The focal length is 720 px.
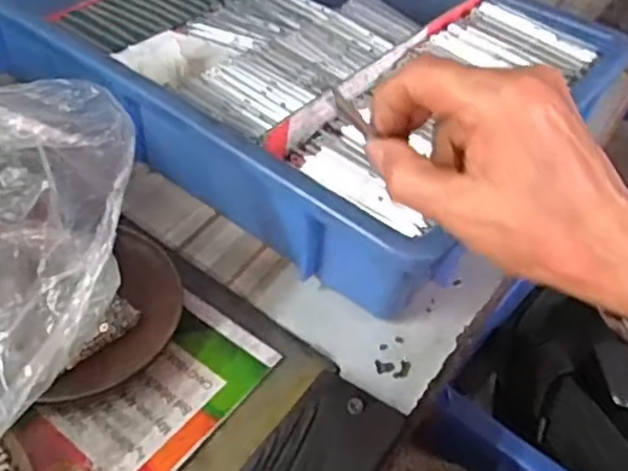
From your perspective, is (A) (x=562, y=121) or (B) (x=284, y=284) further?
(B) (x=284, y=284)

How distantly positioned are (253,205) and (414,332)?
0.116 meters

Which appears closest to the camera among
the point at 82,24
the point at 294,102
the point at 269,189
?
the point at 269,189

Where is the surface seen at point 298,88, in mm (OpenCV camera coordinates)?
(-10, -100, 482)

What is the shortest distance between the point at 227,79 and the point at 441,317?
0.213 metres

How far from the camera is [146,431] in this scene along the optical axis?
1.123ft

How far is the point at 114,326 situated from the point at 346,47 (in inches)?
11.35

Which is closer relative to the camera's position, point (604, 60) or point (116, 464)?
point (116, 464)

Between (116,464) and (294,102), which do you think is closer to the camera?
(116,464)

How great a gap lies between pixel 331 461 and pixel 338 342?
79mm

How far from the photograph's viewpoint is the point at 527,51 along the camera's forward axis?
1.616ft

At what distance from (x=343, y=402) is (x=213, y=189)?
15.8cm

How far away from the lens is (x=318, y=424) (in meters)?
0.343

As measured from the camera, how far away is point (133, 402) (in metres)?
0.354

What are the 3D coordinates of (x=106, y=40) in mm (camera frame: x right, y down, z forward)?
(-168, -158, 566)

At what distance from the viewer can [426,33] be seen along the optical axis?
0.496 meters

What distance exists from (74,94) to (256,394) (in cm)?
17.0

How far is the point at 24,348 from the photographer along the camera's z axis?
0.316 m

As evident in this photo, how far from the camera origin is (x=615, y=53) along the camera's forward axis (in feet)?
1.678

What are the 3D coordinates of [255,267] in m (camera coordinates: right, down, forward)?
(-0.035, 0.019, 0.424)

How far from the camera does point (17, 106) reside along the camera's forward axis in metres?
0.305

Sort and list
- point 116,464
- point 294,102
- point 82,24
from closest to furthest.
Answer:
point 116,464 → point 294,102 → point 82,24

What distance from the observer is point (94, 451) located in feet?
1.093
